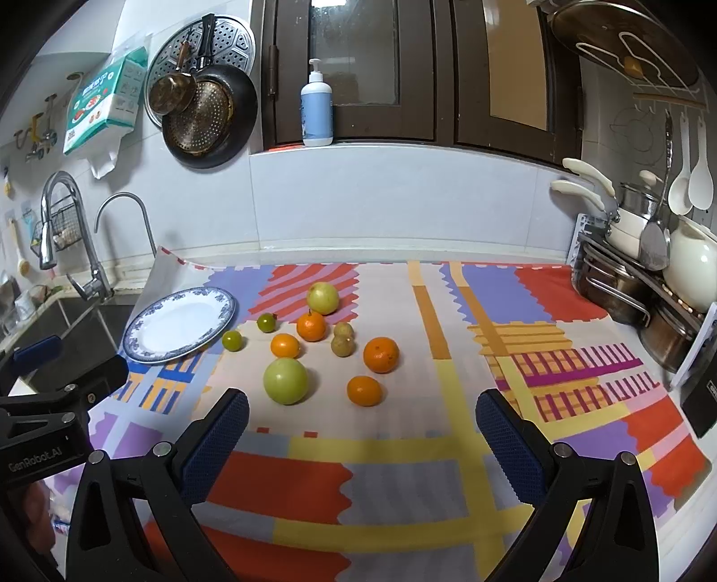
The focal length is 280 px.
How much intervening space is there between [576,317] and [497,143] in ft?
1.314

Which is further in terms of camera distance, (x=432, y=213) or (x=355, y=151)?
(x=432, y=213)

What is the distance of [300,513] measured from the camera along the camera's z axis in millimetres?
176

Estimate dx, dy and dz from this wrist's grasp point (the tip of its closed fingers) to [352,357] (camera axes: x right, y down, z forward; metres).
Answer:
(-0.014, 0.025, 0.214)

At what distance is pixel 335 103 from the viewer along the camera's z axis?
462 millimetres

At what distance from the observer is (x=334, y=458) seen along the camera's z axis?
22.5 cm

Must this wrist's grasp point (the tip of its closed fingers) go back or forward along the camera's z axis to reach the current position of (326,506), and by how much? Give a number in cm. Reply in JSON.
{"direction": "forward", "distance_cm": 5.4}

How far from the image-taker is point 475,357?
0.336 metres

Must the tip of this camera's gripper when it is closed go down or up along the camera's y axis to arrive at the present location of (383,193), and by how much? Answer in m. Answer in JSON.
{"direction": "up", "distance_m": 0.256}

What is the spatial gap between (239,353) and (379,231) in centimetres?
35.4

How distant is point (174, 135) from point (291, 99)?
0.830ft

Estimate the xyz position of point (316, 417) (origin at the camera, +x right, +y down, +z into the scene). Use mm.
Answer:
(-47, 112, 265)

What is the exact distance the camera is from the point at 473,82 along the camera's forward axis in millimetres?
403

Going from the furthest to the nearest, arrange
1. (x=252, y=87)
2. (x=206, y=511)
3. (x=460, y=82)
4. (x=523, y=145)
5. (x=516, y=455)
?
(x=523, y=145) > (x=460, y=82) > (x=252, y=87) > (x=206, y=511) > (x=516, y=455)

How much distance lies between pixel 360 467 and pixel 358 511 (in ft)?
0.143

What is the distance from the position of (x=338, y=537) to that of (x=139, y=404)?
0.942 feet

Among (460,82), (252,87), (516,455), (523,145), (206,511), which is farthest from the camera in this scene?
(523,145)

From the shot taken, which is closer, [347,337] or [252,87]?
[347,337]

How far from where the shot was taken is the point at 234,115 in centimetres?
37.1

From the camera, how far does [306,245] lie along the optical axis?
0.555 meters

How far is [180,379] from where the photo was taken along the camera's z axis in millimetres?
296

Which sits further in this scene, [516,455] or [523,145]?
[523,145]

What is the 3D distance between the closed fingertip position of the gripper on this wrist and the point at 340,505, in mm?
139

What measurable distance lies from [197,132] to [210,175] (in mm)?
106

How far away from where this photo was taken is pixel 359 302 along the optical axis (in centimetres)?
45.3

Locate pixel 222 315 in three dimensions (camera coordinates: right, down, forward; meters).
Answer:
(-0.223, 0.012, 0.403)

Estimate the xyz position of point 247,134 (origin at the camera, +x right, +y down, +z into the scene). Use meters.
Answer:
(-0.219, -0.332, 0.417)
